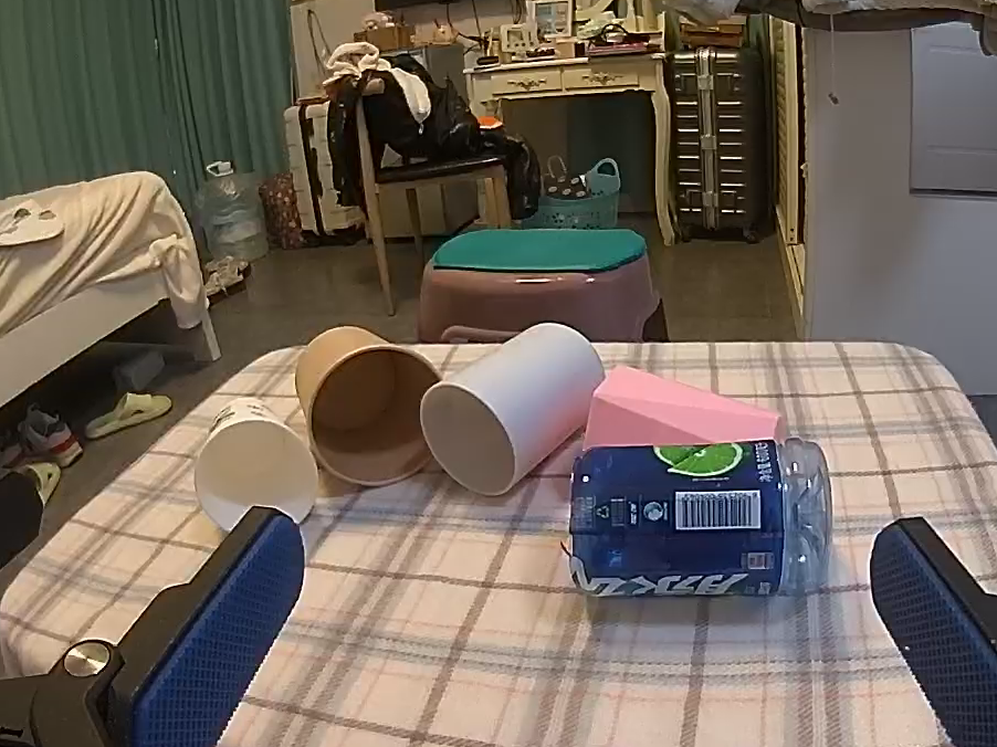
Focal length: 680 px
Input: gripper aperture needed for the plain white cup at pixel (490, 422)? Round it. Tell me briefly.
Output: Best guess: 6 cm.
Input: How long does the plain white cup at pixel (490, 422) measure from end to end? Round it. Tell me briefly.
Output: Approximately 12 cm.
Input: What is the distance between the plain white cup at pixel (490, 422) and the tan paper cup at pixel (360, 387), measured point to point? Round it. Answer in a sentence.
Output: My estimate is 11 cm.
